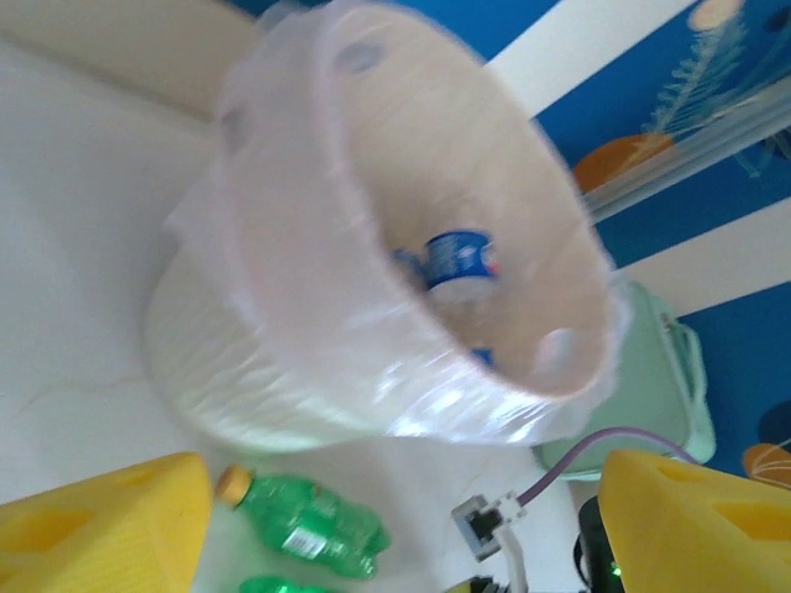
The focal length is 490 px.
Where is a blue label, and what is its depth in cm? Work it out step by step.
Position in the image: (460, 253)
Opposite edges: (427, 261), (492, 252)
Size in the image = sqrt((492 - 427)**2 + (261 - 252)**2) = 66 px
True size ~ 5.2 cm
Depth = focal length * true size / size in the image = 490 * 5.2 / 66 = 38.6 cm
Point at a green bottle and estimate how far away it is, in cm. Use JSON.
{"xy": [300, 518], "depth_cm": 38.4}
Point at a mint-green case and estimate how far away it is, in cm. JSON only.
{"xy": [658, 398], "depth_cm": 62.2}
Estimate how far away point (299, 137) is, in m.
0.199
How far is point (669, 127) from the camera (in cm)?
71.6
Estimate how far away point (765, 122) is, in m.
0.687
